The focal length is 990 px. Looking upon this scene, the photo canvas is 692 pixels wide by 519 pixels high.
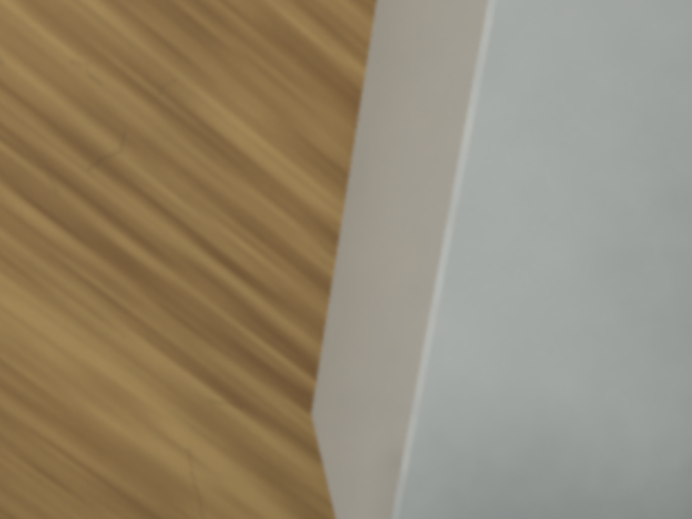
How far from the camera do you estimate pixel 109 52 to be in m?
0.205

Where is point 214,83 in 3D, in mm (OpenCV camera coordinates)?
(-28, -38, 210)

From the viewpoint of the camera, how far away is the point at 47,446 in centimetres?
23.0

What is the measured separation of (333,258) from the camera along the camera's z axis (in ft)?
0.740

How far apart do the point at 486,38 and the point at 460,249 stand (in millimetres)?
29

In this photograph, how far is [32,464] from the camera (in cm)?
23.1

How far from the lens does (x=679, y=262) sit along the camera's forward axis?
0.478 ft

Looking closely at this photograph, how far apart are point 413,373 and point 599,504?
0.035m

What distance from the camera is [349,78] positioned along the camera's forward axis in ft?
0.701

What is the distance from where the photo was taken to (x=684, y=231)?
0.144 metres

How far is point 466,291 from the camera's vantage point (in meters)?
0.143

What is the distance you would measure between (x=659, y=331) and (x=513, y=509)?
0.034 metres

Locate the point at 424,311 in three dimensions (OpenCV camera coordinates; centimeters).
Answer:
(1.1, 0.7, 14.7)
